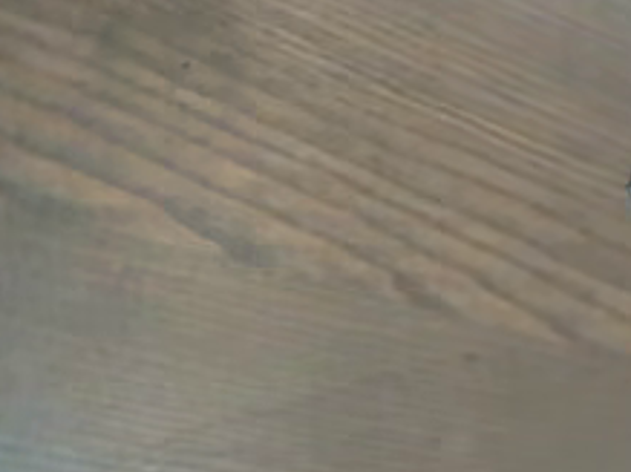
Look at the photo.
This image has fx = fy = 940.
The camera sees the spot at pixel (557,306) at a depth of 459mm.
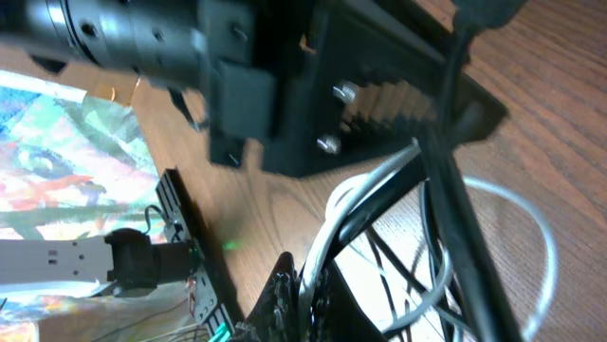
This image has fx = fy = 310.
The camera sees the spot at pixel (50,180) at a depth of 905mm.
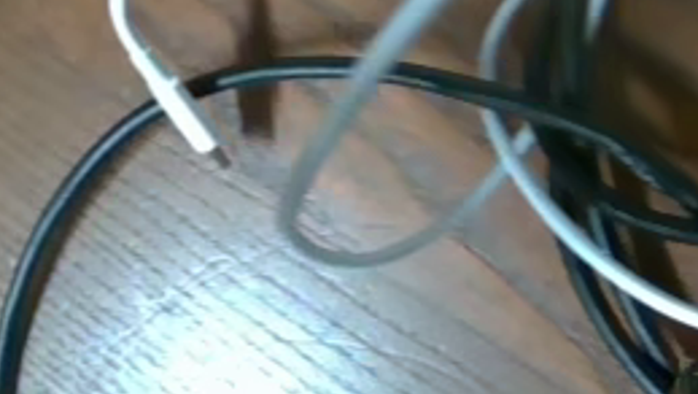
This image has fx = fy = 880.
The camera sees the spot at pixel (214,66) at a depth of 189mm.
